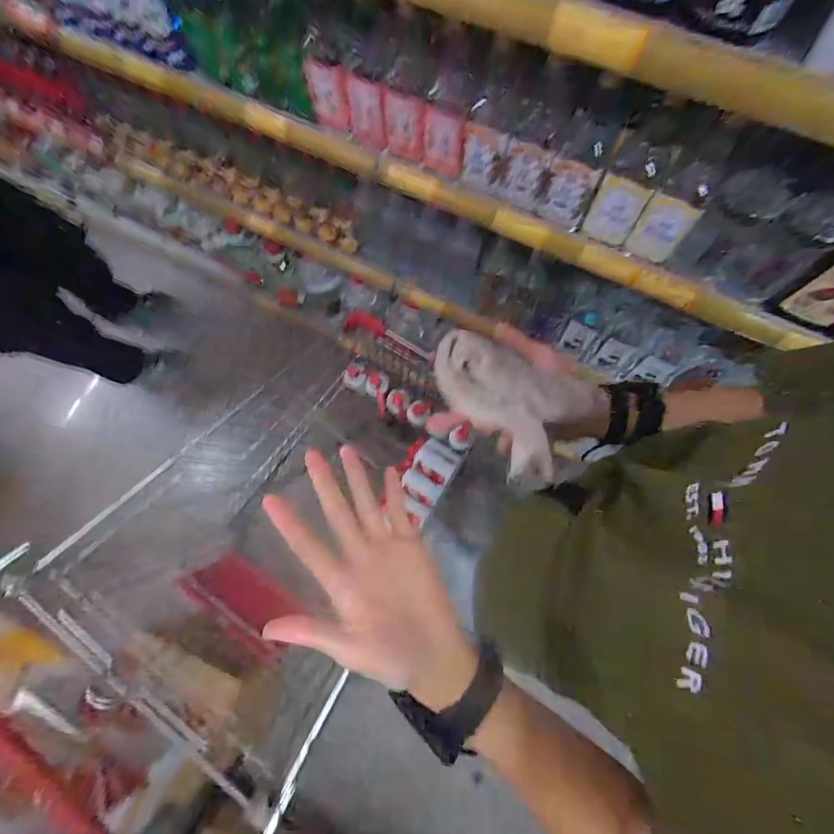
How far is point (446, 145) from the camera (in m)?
0.64
